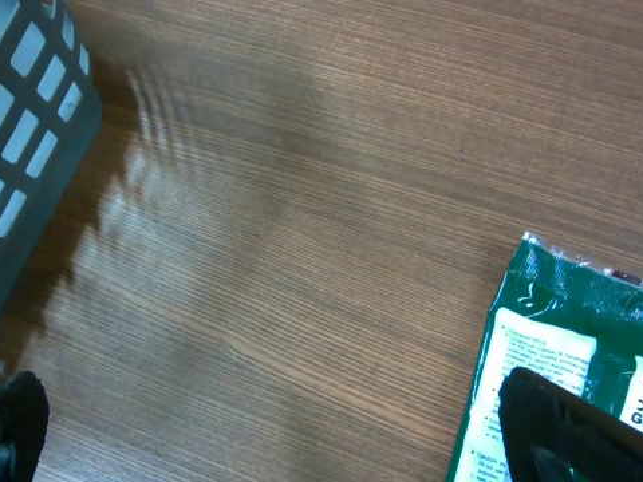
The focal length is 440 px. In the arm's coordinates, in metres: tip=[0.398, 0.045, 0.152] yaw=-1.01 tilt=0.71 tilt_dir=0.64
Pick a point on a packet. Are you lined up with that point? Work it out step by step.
Packet: pixel (595, 362)
Spot straight below the gripper: (291, 370)
Gap right in the picture ~ 0.162 m
Gap up in the picture ~ 0.006 m
Picture right, in the arm's axes = (cos(yaw), sin(yaw)) = (cos(-1.01), sin(-1.01)) = (0.532, -0.847)
Picture up, in the arm's axes = (-sin(yaw), cos(yaw)) = (0.847, 0.532)
Move = gap right * picture right + gap up * picture up = 0.162 * (0.532, -0.847) + 0.006 * (0.847, 0.532) = (0.091, -0.134) m
Target = tip + move = (0.398, 0.045) + (0.091, -0.134) = (0.489, -0.089) m
Length of the move = sqrt(0.091**2 + (-0.134)**2) = 0.162 m
Lined up (within 0.02 m)? 0.162 >= 0.02, so no
